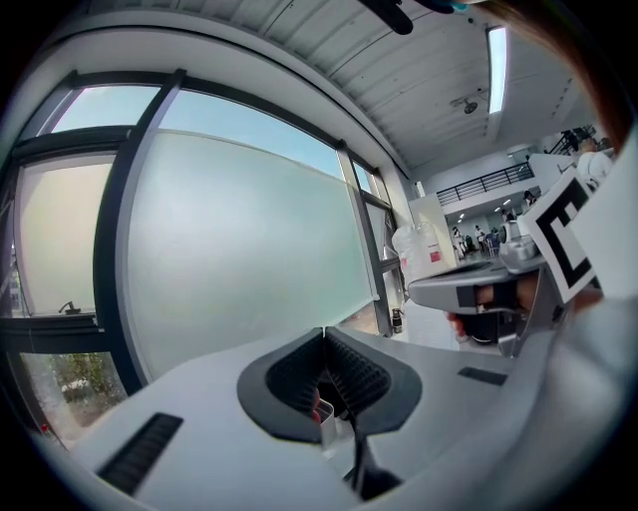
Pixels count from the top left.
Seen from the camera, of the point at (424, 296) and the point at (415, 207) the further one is the point at (415, 207).
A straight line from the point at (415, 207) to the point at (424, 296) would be 226 centimetres long.
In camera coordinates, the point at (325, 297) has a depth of 97 centimetres.
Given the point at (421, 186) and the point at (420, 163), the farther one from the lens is the point at (421, 186).
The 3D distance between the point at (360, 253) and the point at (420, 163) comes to 280 centimetres.
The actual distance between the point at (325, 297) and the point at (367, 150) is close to 193 centimetres.
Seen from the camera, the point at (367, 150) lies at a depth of 173 centimetres.
